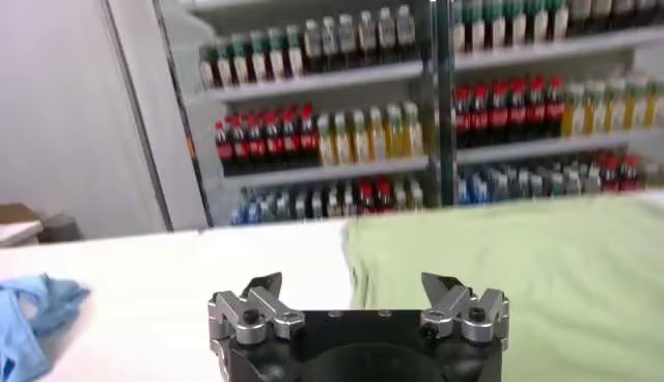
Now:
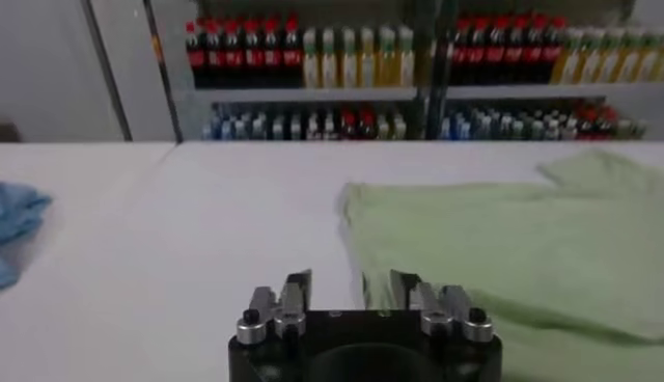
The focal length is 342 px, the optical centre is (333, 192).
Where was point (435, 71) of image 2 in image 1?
[441, 138]
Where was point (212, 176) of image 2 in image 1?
[229, 259]
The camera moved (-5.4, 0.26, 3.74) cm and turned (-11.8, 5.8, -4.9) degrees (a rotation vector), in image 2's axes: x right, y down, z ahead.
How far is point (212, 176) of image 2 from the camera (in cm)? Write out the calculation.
Match in image 1: (229, 259)
Lens distortion: small
Without the rotation = (229, 259) rotated by (11.8, -5.8, 4.9) degrees = (189, 178)
Parallax in x = 189 - 212 = -23 px
Pixels from centre = 189 - 333 = -144 px
Depth = (focal length × move right - pixels from centre × move ahead) / parallax = (342 × (-5.4) - (-144) × 3.74) / (-23) = (-1846.8 - (-538.56)) / (-23) = -1308.24 / (-23) = 56.9 cm
